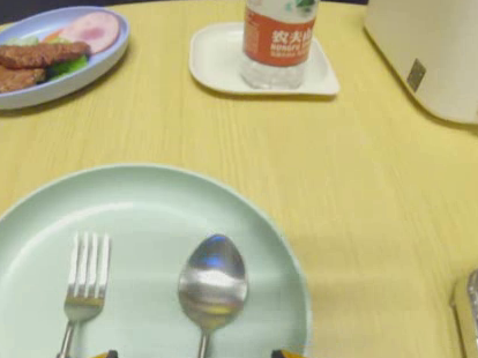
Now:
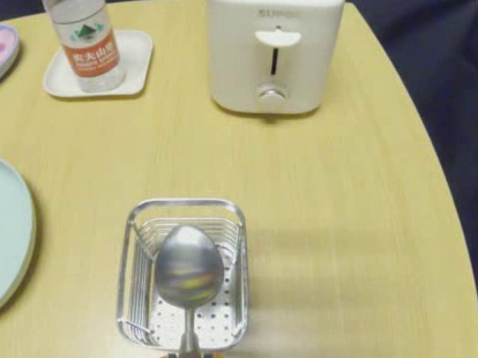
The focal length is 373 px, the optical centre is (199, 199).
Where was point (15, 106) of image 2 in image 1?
[151, 104]
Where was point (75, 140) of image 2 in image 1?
[278, 149]
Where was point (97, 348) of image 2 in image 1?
out of view
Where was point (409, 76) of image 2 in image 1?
out of view
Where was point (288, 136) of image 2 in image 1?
out of view
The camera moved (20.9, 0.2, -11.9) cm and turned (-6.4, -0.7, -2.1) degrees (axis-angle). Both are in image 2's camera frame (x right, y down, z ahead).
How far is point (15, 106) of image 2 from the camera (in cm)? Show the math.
In image 1: (151, 104)
Lens distortion: too large to triangulate
Estimated depth ~ 43.9 cm
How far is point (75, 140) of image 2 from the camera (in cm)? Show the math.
In image 1: (278, 149)
Lens distortion: too large to triangulate
Estimated depth ~ 40.3 cm
